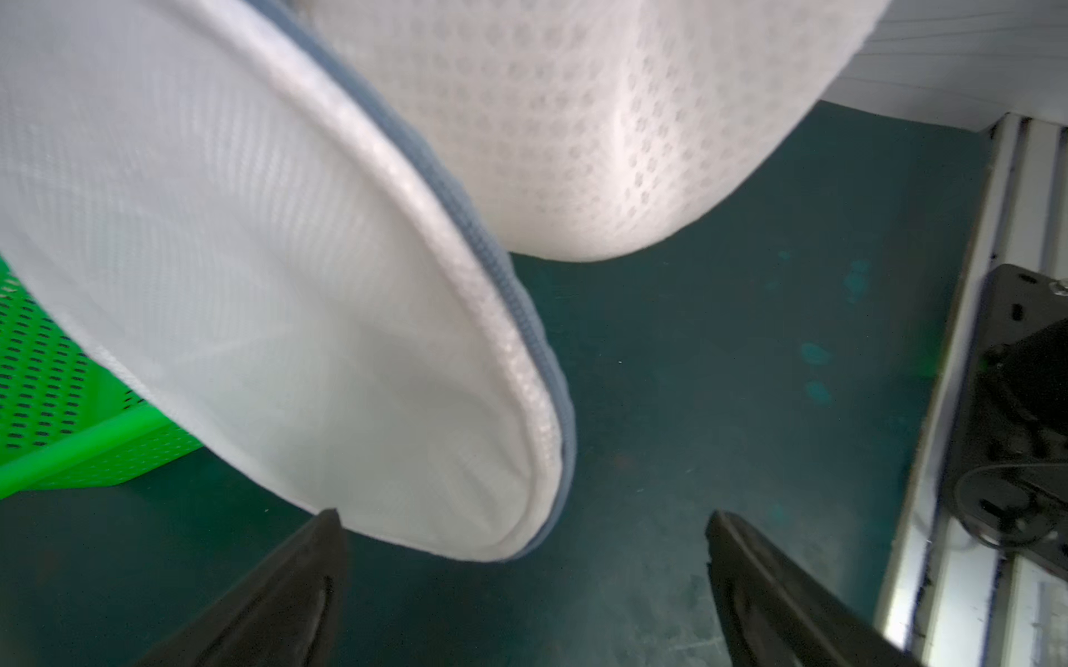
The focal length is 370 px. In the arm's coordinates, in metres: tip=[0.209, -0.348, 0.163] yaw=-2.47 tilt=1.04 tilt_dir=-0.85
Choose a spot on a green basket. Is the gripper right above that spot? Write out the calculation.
Green basket: at (83, 434)
Where the gripper would land: (550, 557)
Gap right in the picture ≈ -0.228 m
Gap up in the picture ≈ 0.047 m
Picture right, in the arm's axes = (cos(yaw), sin(yaw)) = (cos(-2.47), sin(-2.47)) = (-0.783, -0.622)
Picture up, in the arm's axes = (-sin(yaw), cos(yaw)) = (0.622, -0.783)
Move = gap right × picture right + gap up × picture up = -0.228 × (-0.783, -0.622) + 0.047 × (0.622, -0.783) = (0.208, 0.105) m
New position = tip + move = (0.209, -0.348) + (0.208, 0.105) = (0.417, -0.243) m
Length of the move = √(0.208² + 0.105²) = 0.233 m
Lined up (within 0.02 m)? 0.233 ≥ 0.02, so no
